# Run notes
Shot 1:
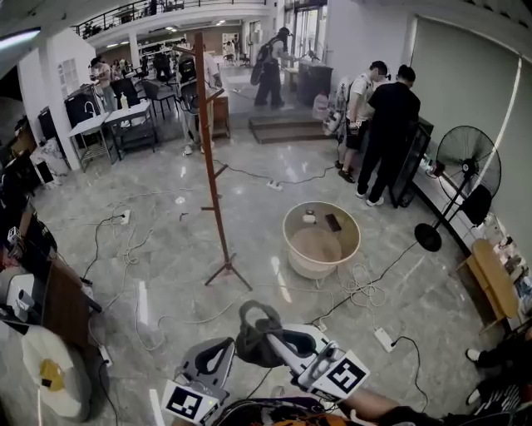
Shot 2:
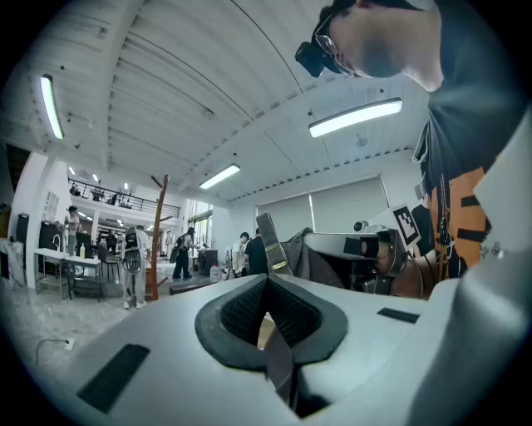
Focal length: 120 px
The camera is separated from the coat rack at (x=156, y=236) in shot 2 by 2 feet.
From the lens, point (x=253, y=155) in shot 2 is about 7 feet away.
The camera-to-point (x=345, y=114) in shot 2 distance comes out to 3 feet.
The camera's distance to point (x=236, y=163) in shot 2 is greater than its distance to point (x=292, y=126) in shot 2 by 3 feet.
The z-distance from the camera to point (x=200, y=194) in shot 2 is 12 feet.
